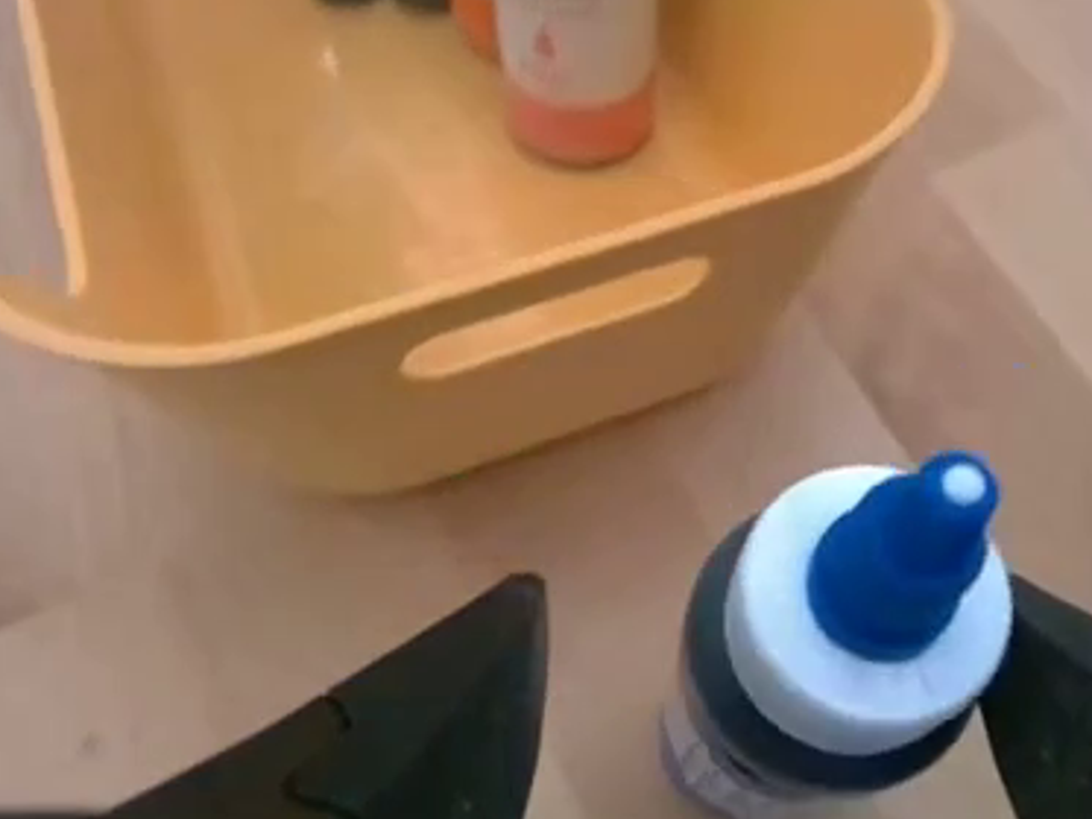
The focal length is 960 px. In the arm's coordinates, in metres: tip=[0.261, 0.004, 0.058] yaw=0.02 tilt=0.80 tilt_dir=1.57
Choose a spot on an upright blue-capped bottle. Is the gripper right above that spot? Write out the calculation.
Upright blue-capped bottle: at (847, 653)
Going straight down, the gripper lands at: (779, 639)
Offset right in the image ~ 0.004 m
Offset up in the image ~ -0.007 m
Image right, in the arm's axes = (cos(yaw), sin(yaw)) = (cos(0.02), sin(0.02)) = (1.000, 0.020)
Image up, in the arm's axes = (-sin(yaw), cos(yaw)) = (-0.020, 1.000)
Move = offset right * image right + offset up * image up = 0.004 * (1.000, 0.020) + (-0.007) * (-0.020, 1.000) = (0.004, -0.007) m
Target = tip + move = (0.261, 0.004) + (0.004, -0.007) = (0.265, -0.003) m
Length of the move = sqrt(0.004**2 + (-0.007)**2) = 0.008 m
Lined up (within 0.02 m)? 0.008 < 0.02, so yes
